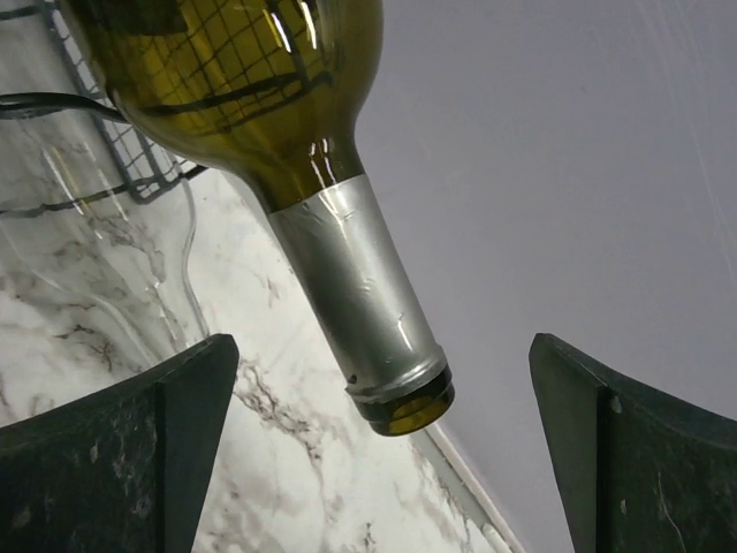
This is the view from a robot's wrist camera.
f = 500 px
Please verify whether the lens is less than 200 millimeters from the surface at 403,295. Yes
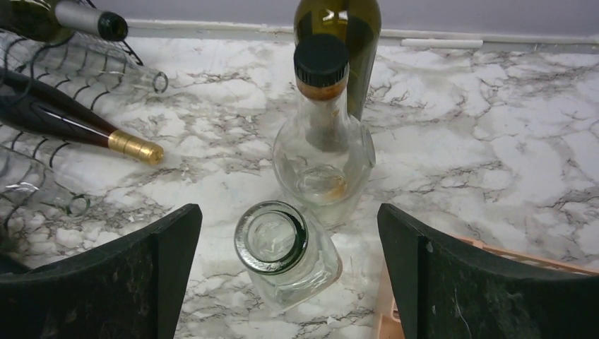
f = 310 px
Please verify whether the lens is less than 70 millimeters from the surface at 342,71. No
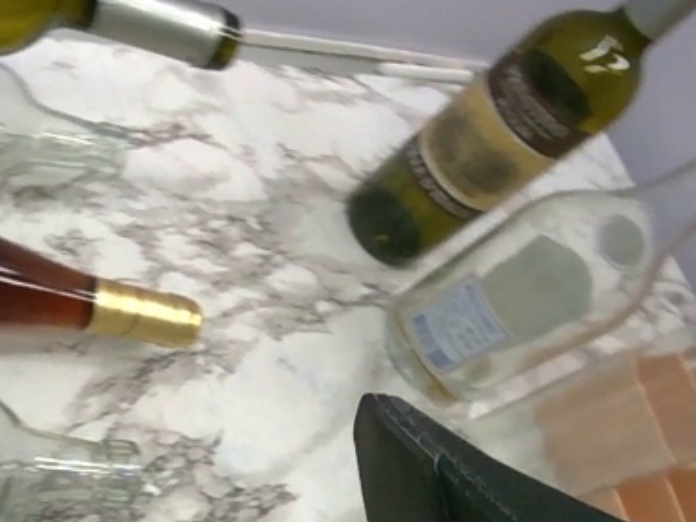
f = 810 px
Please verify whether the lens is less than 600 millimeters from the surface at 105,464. Yes
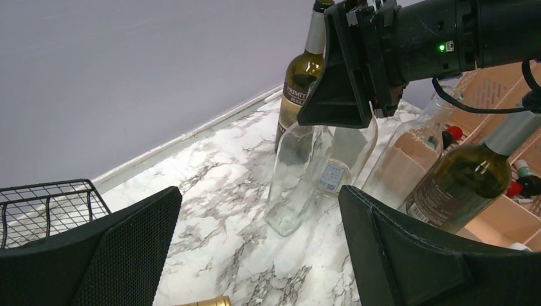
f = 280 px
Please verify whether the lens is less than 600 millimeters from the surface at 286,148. Yes
